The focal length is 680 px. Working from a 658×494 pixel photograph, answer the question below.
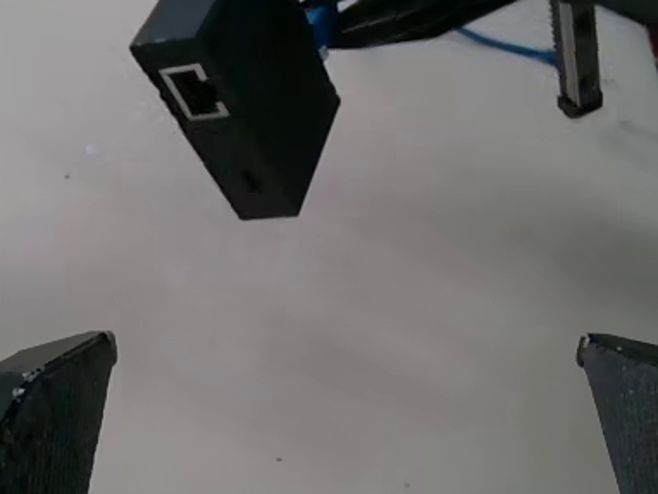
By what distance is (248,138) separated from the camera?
0.143m

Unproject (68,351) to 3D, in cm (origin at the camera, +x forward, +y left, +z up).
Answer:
(8.4, 3.3, -1.3)

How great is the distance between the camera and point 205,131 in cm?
14.3

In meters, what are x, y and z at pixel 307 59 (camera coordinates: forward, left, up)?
(0.160, 0.005, 0.043)

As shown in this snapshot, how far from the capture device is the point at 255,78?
142mm

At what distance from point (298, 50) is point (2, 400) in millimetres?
112

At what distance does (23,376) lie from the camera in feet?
0.234

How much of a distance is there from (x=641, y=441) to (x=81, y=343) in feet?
0.240

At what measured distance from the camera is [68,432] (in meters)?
0.078

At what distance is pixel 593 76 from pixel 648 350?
0.138 metres

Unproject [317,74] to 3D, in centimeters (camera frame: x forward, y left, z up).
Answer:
(16.4, 0.3, 4.0)

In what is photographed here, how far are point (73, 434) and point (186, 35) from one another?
7.5 cm

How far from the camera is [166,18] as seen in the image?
0.130 meters

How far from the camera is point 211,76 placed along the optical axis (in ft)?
0.426

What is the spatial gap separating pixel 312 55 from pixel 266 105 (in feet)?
0.079

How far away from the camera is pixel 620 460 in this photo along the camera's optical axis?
3.58 inches

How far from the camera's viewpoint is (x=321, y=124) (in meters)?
0.165
